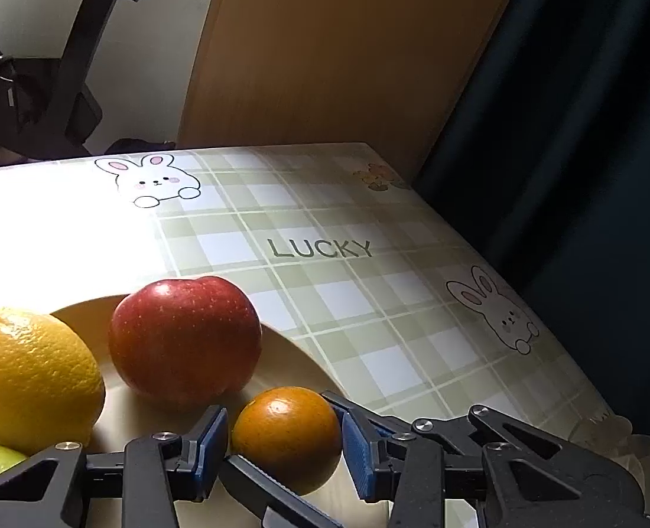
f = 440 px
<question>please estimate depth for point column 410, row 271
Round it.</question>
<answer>36 cm</answer>
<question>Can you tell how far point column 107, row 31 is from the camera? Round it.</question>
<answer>94 cm</answer>
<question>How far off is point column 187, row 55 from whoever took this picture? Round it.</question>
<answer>106 cm</answer>
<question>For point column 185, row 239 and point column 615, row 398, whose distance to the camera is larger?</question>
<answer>point column 615, row 398</answer>
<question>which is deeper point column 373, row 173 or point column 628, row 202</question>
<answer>point column 373, row 173</answer>
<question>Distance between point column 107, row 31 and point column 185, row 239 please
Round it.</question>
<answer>99 cm</answer>
